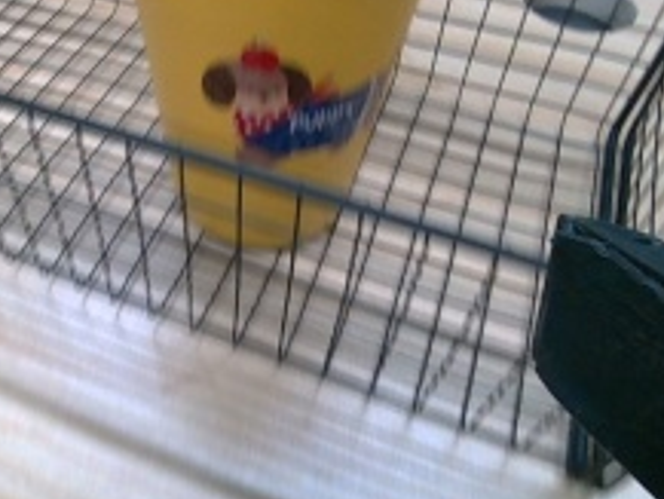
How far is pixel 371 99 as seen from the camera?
0.180 meters

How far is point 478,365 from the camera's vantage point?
0.203 m

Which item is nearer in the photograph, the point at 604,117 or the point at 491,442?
the point at 491,442

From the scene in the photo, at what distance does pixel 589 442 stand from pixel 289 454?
0.257 ft

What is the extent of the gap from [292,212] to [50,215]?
86mm

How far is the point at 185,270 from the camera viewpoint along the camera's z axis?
209mm

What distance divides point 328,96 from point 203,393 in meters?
0.088

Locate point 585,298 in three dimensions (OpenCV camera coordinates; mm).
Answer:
(29, 6, 86)

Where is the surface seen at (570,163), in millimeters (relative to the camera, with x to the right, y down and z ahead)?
(85, -32, 262)

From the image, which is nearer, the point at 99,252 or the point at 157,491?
the point at 157,491

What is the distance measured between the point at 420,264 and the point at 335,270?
0.027 m

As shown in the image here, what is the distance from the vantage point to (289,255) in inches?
8.57

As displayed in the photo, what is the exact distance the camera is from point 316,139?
17.8 cm

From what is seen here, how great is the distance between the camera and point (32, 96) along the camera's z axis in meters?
0.251

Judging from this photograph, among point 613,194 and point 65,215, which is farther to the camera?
point 613,194

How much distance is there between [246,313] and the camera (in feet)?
0.665

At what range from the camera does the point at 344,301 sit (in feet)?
0.677
